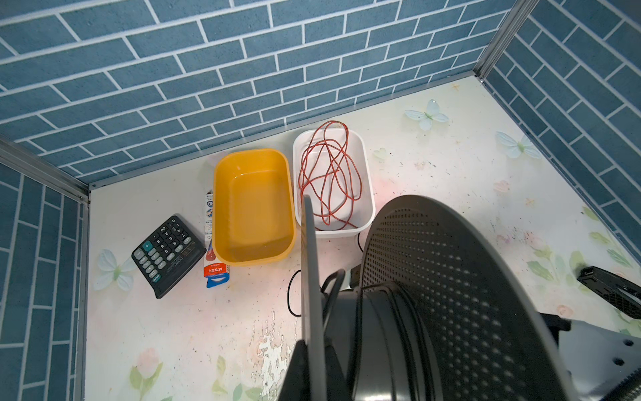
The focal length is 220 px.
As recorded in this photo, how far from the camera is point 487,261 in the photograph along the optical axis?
0.077 metres

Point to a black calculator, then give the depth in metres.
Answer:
[166, 253], 0.472 metres

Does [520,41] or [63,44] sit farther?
[520,41]

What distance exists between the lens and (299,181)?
1.746ft

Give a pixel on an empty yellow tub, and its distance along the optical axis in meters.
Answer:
(253, 208), 0.529 meters

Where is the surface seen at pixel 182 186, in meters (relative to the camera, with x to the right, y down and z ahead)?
(-0.321, -0.076, 0.559)

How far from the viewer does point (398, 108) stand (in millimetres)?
639

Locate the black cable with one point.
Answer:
(289, 295)

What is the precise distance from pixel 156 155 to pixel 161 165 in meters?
0.026

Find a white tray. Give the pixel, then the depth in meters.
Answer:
(367,194), 0.485 meters

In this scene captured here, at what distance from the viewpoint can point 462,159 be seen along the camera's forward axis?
572mm

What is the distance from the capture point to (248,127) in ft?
2.020

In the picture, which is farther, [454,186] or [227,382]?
[454,186]

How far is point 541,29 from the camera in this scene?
1.859 feet

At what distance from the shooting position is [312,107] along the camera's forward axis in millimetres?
632

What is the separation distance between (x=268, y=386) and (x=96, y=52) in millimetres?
613

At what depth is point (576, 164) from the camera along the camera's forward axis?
0.576m

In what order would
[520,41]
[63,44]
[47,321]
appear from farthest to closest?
[520,41] → [47,321] → [63,44]

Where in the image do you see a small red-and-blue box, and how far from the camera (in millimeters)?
(216, 271), 464 millimeters

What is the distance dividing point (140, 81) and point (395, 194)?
1.895ft

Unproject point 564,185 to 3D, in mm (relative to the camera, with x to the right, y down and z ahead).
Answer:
(609, -76, 542)

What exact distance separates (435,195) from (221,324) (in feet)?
1.775
